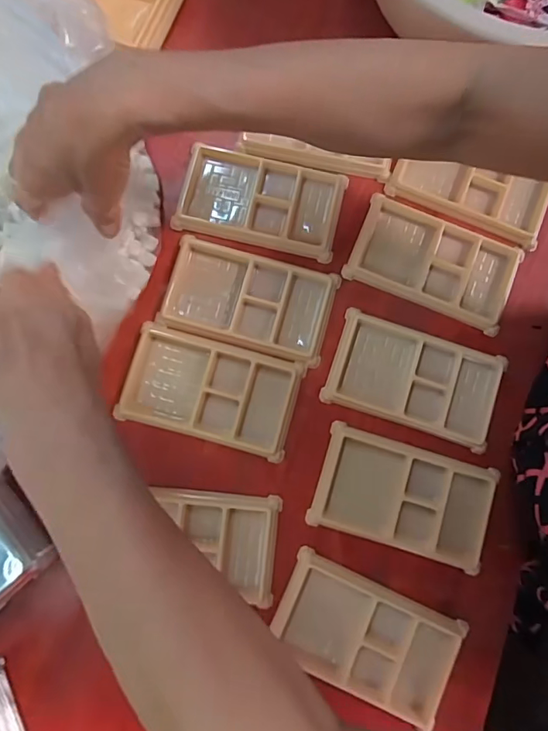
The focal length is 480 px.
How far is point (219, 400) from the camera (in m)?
0.38
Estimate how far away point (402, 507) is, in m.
0.38
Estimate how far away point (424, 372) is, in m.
0.39
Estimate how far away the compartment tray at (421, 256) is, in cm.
41.2
